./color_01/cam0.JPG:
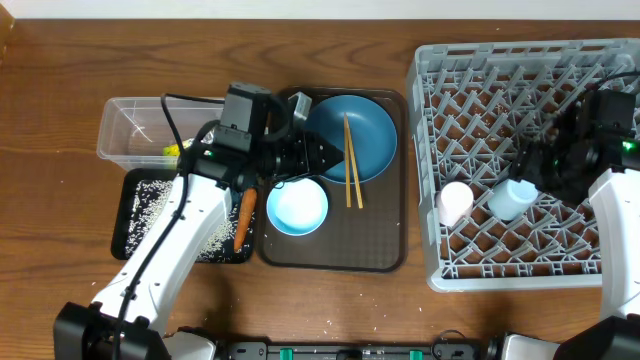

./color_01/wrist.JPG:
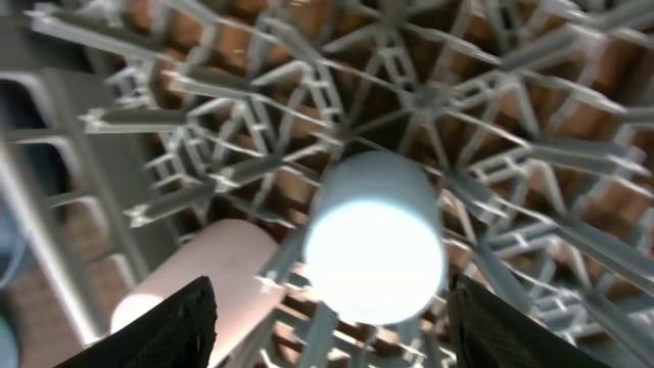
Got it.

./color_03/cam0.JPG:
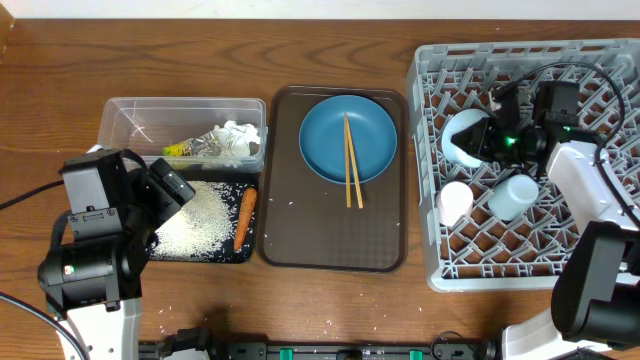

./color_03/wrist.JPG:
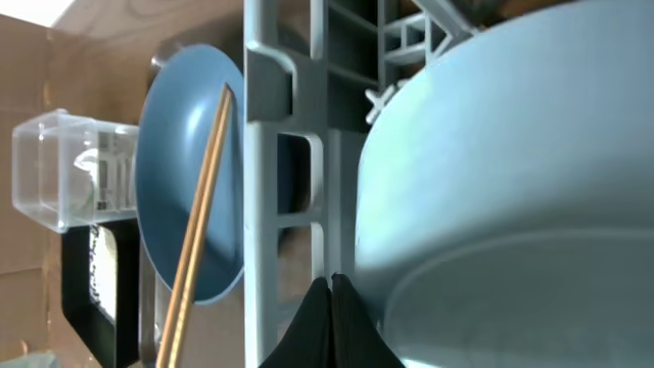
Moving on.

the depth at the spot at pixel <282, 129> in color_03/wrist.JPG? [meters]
I'd estimate 0.138m.

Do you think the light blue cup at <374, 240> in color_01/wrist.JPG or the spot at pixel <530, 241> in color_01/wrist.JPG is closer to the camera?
That's the light blue cup at <374, 240> in color_01/wrist.JPG.

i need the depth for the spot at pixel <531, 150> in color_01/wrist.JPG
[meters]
About 0.197m from the camera.

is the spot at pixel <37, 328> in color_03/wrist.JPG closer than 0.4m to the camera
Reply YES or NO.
NO

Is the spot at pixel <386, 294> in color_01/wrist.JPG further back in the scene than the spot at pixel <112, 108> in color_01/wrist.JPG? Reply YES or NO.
NO

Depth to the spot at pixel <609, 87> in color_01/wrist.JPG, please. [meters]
I'd estimate 0.192m.

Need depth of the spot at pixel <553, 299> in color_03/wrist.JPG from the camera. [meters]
Somewhere near 0.085m.

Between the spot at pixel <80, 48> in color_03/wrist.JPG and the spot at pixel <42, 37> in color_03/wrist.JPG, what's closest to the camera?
The spot at pixel <80, 48> in color_03/wrist.JPG.

